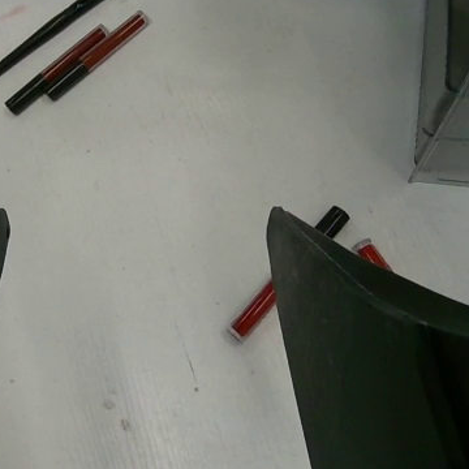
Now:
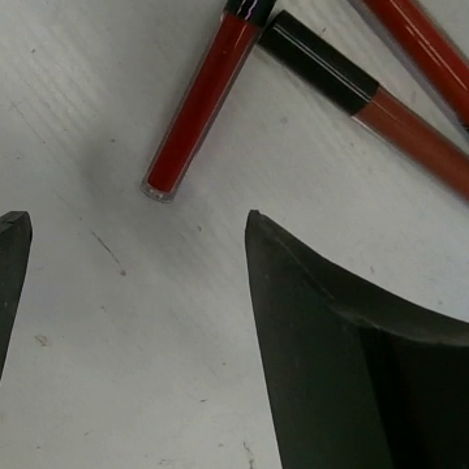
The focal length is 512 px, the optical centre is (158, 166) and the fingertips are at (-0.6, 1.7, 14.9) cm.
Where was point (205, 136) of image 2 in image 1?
[269, 311]
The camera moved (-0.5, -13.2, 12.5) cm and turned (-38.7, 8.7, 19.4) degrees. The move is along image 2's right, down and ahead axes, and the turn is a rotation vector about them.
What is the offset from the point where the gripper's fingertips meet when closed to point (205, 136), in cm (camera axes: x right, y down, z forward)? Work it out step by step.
Match in image 1: (269, 311)
Lens distortion: small
Corrected for the turn = (269, 311) rotated by (38.7, -8.7, -19.4) degrees = (174, -78)
Parallax in y = -78 - 136 = -214 px
Pixels from centre = -78 - 166 = -244 px
Depth = (focal length * move down - pixels from centre * move ahead) / parallax = (512 * (-13.2) - (-244) * 12.5) / (-214) = (-6758.4 - (-3050)) / (-214) = -3708.4 / (-214) = 17.3 cm
Right of the camera = (x - centre x) * depth / focal length = (205 - 158) * 17.3 / 512 = 1.6 cm
Down from the camera = (y - centre y) * depth / focal length = (136 - 166) * 17.3 / 512 = -1.0 cm
From the fingertips = (right, down, depth) - fingertips = (1.6, -1.0, 17.3) - (-0.6, 1.7, 14.9) = (2.2, -2.7, 2.4) cm
Between the fingers? no
